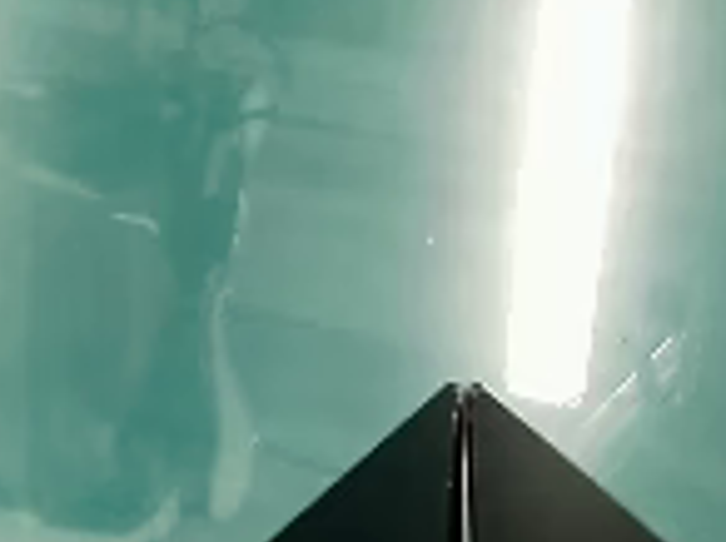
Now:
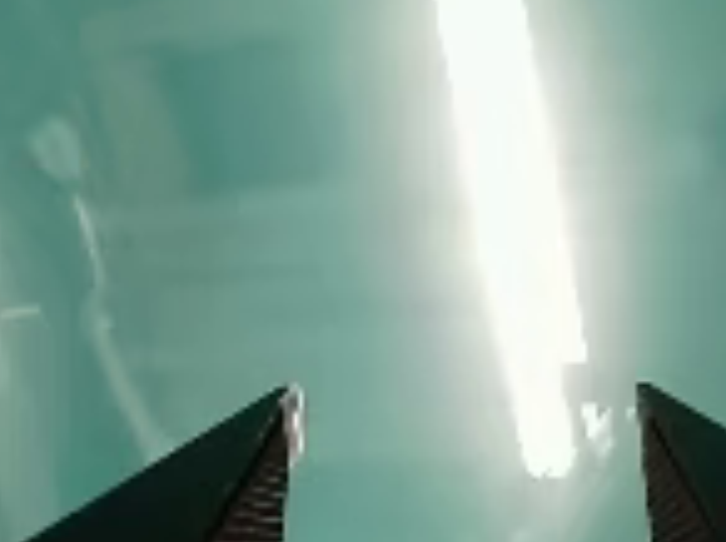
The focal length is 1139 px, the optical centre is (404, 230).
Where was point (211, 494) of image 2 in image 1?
on the gripper
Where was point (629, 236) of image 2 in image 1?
out of view
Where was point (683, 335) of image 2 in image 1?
out of view
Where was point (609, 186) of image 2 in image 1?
out of view
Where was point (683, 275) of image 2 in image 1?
out of view
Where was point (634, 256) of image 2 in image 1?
out of view
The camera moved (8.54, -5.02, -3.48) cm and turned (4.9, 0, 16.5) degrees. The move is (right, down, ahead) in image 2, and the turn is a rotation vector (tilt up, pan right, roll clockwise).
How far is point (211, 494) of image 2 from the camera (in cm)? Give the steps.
Match in image 1: it moves with the camera, so can't triangulate
Depth ≈ 12.8 cm
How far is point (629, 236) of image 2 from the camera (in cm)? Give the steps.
Match in image 1: out of view, so can't triangulate
Depth ≈ 29.5 cm
